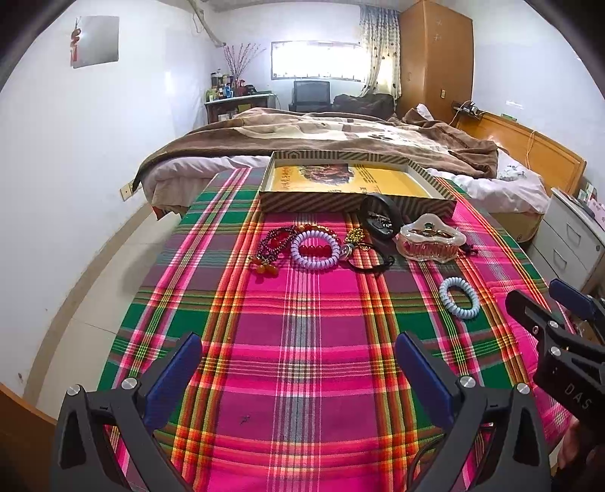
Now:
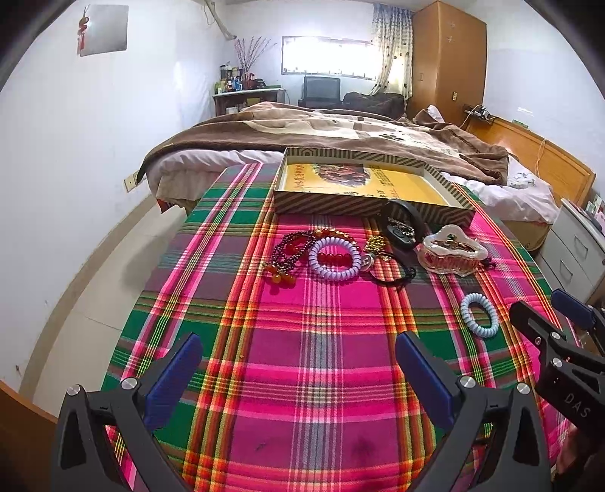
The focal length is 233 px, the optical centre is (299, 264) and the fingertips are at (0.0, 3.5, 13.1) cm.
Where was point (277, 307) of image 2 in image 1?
[261, 294]
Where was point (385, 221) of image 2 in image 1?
[364, 215]
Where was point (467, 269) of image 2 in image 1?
[447, 255]
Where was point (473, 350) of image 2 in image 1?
[453, 331]
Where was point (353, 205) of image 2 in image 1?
[336, 201]
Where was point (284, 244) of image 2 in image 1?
[268, 239]
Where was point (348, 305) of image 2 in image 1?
[327, 291]
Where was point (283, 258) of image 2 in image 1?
[268, 251]
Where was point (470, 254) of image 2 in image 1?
[447, 240]
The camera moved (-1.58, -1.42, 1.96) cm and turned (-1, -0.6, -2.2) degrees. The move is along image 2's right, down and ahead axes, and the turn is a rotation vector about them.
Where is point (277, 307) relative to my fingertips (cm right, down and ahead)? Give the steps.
Same point in image 1: (261, 294)
Lens distortion: small
Corrected for the turn = (261, 294) rotated by (1, 0.6, 2.2) degrees = (263, 288)
Disparity in y = 288 - 307 = -19 px
Pixels from centre = 288 - 264 = 24 px
Depth = (focal length × move down - pixels from centre × move ahead) / disparity = (233 × (-1.42) - 24 × 1.96) / (-19) = (-330.86 - 47.04) / (-19) = -377.9 / (-19) = 19.9 cm
Right of the camera = (x - centre x) × depth / focal length = (277 - 299) × 19.9 / 233 = -1.9 cm
Down from the camera = (y - centre y) × depth / focal length = (307 - 264) × 19.9 / 233 = 3.7 cm
From the fingertips = (right, down, depth) - fingertips = (-1.9, 3.7, 19.9) - (0.0, 3.5, 13.1) = (-1.9, 0.2, 6.8) cm
Is that point where the fingertips would close? no
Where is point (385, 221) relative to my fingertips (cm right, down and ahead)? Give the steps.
Same point in image 1: (364, 215)
Lens distortion: too large to triangulate
Depth ≈ 28.9 cm
Right of the camera ≈ 11.2 cm
Down from the camera ≈ -5.7 cm
From the fingertips = (right, down, depth) - fingertips = (11.2, -5.7, 28.9) - (0.0, 3.5, 13.1) = (11.2, -9.2, 15.8) cm
Is that point where the fingertips would close? no
